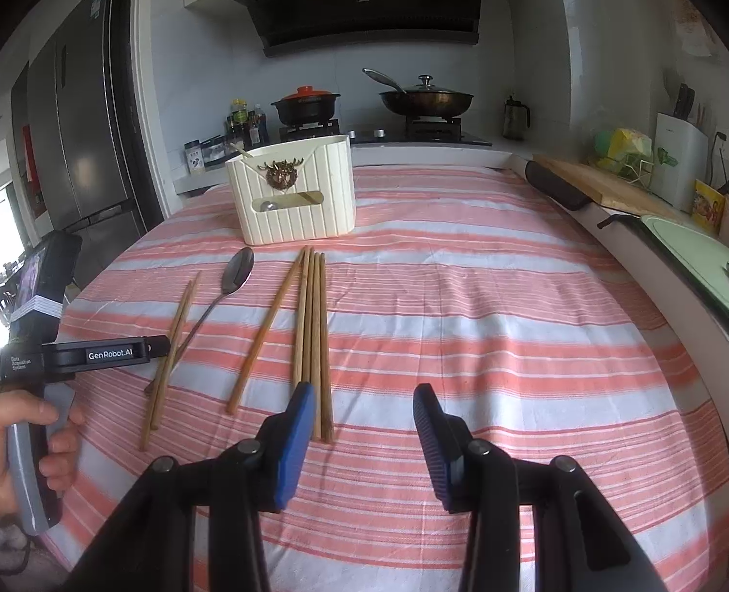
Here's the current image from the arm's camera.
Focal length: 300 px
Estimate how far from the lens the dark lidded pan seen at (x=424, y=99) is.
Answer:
Approximately 74.6 centimeters
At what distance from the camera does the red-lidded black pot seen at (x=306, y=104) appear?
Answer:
Approximately 83.6 centimeters
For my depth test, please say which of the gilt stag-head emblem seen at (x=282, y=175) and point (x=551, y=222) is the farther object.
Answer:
Point (x=551, y=222)
